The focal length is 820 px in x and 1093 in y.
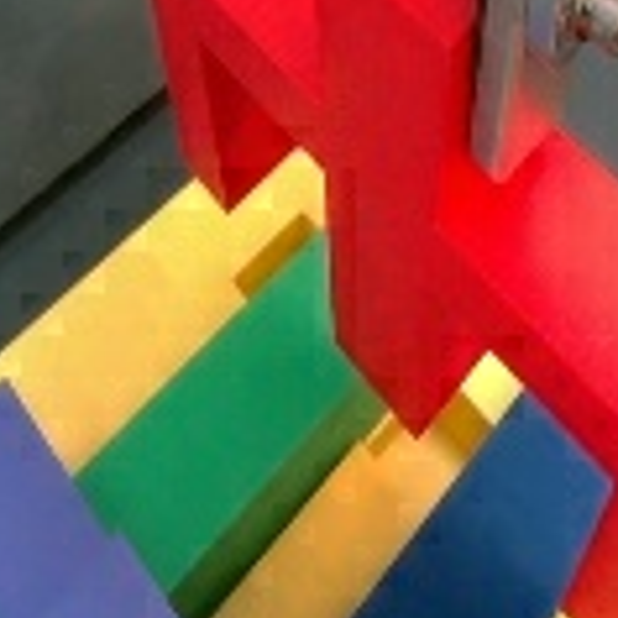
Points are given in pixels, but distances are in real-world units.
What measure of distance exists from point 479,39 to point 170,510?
0.138 meters

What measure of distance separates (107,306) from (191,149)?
0.071m

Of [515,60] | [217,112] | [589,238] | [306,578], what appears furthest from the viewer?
[306,578]

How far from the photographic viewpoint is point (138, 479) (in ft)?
0.752

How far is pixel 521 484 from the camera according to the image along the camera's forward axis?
0.226 m

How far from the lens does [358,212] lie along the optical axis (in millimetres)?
167

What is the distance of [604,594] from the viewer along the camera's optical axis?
163 millimetres

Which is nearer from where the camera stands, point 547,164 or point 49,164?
point 547,164

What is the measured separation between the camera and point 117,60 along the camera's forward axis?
14.73 inches

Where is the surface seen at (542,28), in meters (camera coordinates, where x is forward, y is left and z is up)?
(0.109, -0.032, 0.029)

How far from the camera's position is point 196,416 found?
236mm

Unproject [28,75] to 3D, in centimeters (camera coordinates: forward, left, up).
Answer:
(35.7, 11.9, 7.5)

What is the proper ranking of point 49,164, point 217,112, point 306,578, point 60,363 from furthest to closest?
point 49,164 → point 60,363 → point 306,578 → point 217,112

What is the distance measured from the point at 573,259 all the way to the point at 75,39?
28.1 cm

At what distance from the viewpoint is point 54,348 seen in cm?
27.8

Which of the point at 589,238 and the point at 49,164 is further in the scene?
the point at 49,164

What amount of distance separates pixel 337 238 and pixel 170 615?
0.067 metres

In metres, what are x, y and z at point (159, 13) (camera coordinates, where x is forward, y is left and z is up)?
(0.201, 0.036, 0.055)

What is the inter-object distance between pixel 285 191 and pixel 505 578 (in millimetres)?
135

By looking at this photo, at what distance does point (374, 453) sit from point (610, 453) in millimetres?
143

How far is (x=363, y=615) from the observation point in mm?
213

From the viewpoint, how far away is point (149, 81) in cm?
38.2
